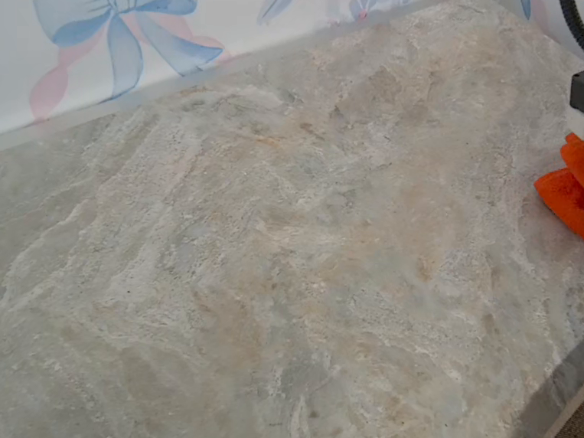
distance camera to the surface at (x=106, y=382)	35.0 centimeters.
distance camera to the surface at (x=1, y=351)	36.3 centimeters.
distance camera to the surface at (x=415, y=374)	34.8 centimeters.
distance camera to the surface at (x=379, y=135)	49.7 centimeters.
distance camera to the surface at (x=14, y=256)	40.7 centimeters.
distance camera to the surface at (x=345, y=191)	45.2 centimeters.
